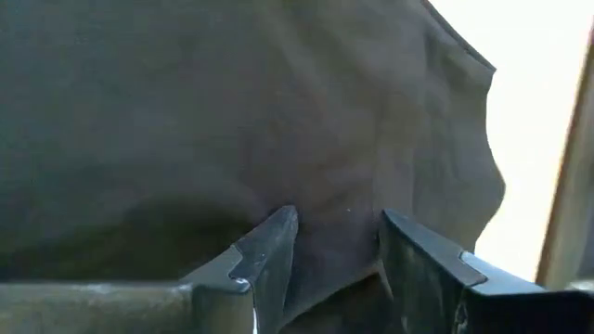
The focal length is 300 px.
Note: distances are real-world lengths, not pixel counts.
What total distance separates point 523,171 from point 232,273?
0.162 metres

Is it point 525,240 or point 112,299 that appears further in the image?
point 525,240

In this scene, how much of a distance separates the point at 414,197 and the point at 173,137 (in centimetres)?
10.4

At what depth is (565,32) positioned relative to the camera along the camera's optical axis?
15.8cm

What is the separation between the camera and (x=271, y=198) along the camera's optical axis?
0.353ft

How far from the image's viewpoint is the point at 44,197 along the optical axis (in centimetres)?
8.3

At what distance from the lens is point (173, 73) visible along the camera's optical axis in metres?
0.095

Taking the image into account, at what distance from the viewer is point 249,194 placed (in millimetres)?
104

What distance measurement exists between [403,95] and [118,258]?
0.397 feet

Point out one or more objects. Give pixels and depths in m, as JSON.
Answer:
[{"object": "black garment", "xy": [330, 273], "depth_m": 0.117}]

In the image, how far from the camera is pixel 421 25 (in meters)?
0.129

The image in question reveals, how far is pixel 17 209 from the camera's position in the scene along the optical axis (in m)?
0.081

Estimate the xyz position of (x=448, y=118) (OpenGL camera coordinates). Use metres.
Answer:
(0.069, 0.024, -0.139)

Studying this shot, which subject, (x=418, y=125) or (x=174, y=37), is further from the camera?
(x=418, y=125)

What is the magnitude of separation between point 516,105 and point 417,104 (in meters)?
0.060

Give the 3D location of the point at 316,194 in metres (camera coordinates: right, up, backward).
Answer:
(0.006, -0.009, -0.113)

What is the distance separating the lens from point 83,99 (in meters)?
0.086

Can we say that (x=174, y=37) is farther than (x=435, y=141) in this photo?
No
